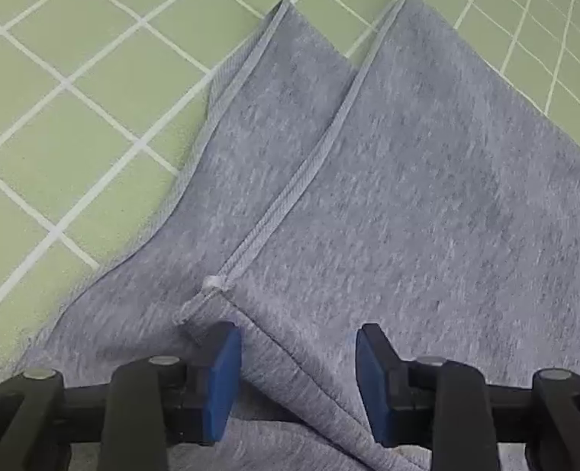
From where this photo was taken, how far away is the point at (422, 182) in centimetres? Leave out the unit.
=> 25.8
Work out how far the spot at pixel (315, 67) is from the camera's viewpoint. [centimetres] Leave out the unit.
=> 25.8
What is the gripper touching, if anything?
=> The gripper's open fingers are at a folded, seamed edge of grey cloth, but they don't appear to be gripping it.
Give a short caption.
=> A robot gripper is positioned over a piece of grey fabric on a green surface with white grid lines.
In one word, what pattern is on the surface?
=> Grid
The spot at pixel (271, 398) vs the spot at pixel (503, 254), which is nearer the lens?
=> spot at pixel (271, 398)
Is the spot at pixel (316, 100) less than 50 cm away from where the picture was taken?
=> yes
